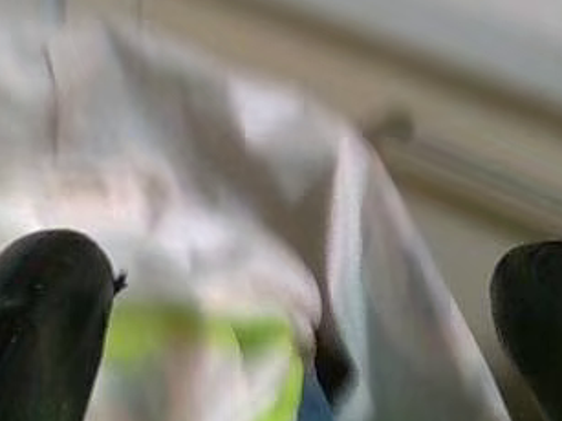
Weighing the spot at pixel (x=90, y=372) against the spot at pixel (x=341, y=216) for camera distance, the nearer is the spot at pixel (x=90, y=372).
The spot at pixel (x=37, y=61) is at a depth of 38.7 centimeters.
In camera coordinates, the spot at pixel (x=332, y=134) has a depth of 39.2 centimeters.
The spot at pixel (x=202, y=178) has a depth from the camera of 38.9 centimeters.
